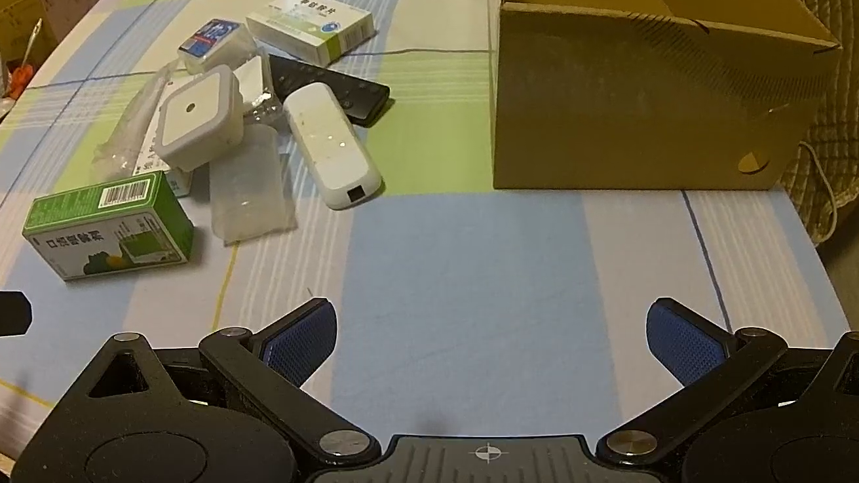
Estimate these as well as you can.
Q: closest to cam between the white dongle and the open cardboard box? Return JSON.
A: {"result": "open cardboard box"}
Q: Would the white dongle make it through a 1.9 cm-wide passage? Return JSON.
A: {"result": false}
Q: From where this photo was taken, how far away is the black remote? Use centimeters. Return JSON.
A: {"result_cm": 36.7}
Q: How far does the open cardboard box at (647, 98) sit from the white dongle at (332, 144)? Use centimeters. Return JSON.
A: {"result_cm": 20.1}
